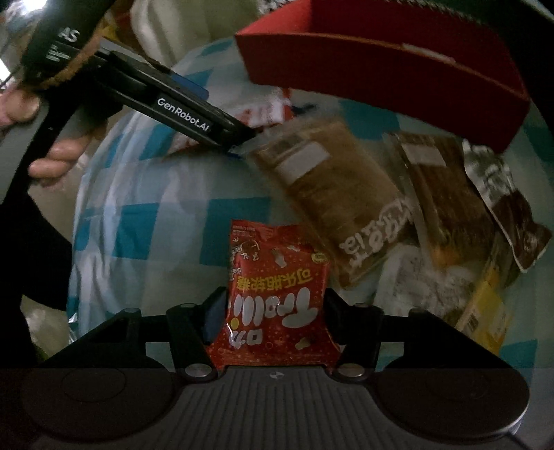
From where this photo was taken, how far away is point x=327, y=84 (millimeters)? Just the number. 212
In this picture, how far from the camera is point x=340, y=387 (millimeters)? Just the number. 50
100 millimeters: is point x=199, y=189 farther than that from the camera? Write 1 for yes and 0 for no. 1
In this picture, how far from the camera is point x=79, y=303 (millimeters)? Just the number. 213
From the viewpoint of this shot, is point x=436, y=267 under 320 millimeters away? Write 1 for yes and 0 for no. 1
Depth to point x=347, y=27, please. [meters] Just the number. 0.264
